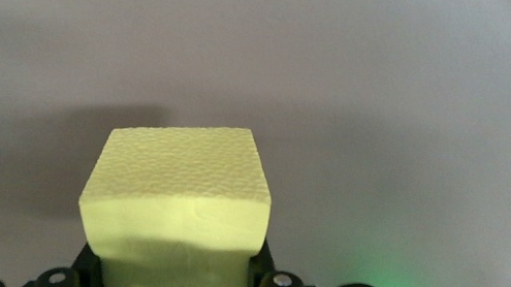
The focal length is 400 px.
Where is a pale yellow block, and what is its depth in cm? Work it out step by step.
Pixel: (176, 201)
Edges: (87, 238), (263, 238)
Size in pixels = 263 - 87 = 176 px
True size ≈ 5.5 cm
Depth = focal length * true size / size in pixels = 400 * 5.5 / 176 = 12.5 cm
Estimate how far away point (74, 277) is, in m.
0.117
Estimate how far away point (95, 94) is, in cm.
24.3
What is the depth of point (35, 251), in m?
0.274
